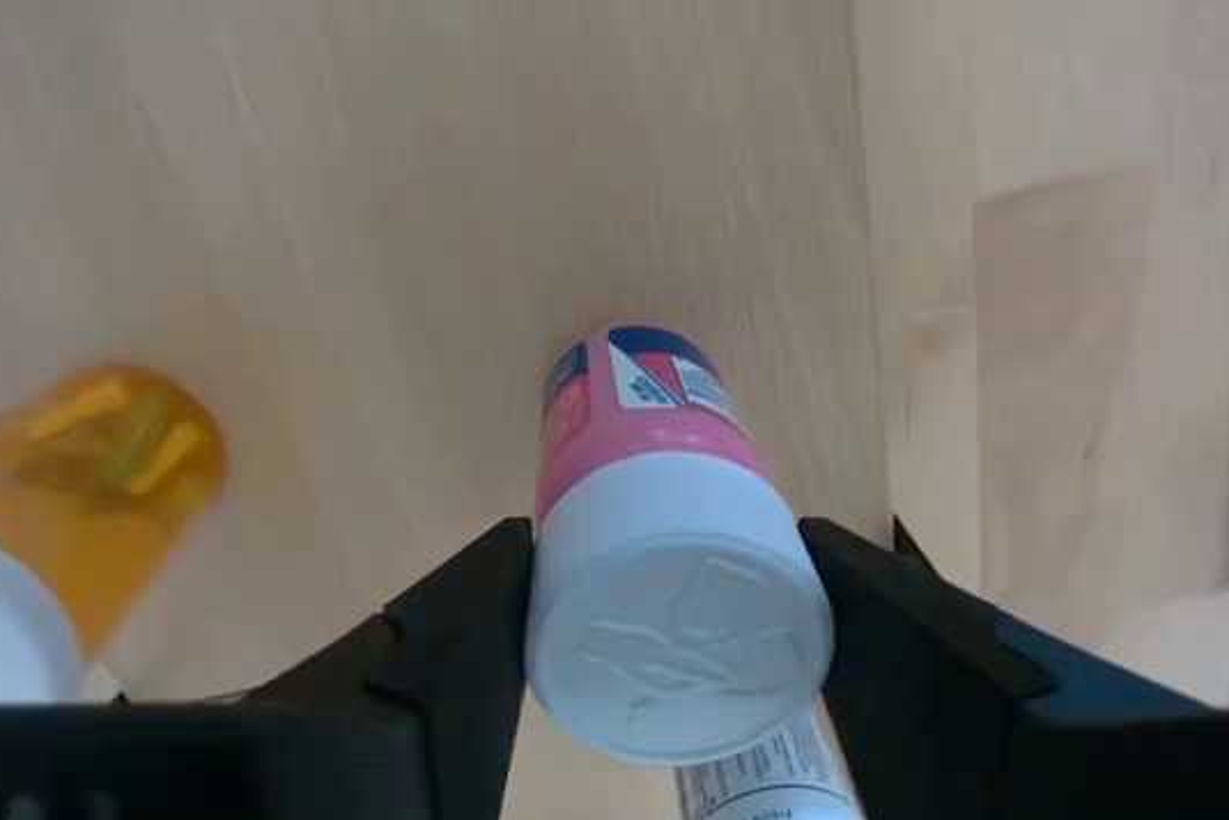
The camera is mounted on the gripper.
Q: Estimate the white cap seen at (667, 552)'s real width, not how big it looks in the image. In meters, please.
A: Something like 0.034 m.
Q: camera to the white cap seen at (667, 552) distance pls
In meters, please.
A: I'd say 0.082 m.
